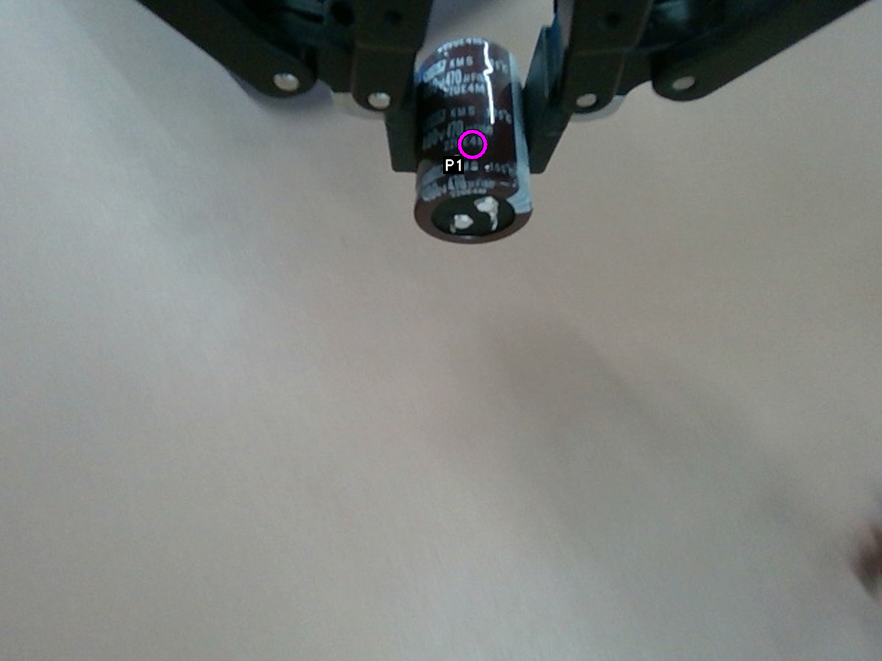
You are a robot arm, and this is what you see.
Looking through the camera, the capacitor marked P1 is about 129 millimetres away.
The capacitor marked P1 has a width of 28 millimetres.
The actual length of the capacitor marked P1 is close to 54 millimetres.
